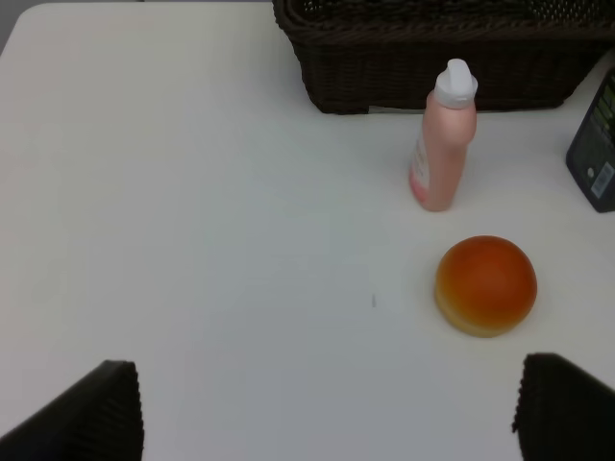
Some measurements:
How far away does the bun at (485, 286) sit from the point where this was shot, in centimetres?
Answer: 38.5
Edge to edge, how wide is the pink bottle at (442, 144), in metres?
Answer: 0.037
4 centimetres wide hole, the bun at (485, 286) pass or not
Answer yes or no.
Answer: No.
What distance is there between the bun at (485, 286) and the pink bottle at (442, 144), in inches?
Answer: 4.2
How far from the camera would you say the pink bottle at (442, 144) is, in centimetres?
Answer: 42.0
